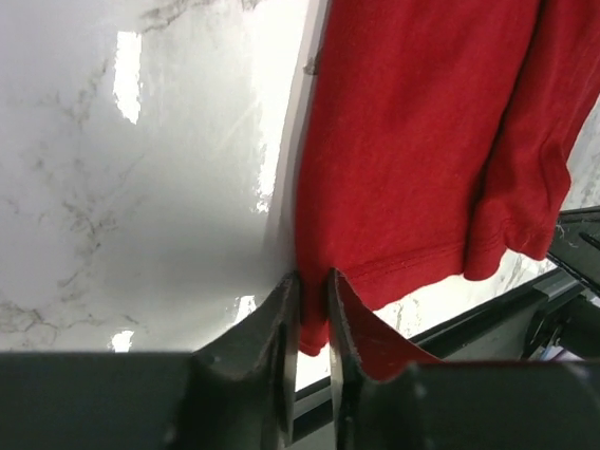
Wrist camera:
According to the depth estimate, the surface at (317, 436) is 21.8 cm from the camera.
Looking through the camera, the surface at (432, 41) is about 13.6 cm away.
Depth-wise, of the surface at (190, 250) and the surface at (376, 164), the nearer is the surface at (190, 250).
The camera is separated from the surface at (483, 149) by 18.3 cm.
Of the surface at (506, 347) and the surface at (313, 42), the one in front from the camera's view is the surface at (313, 42).
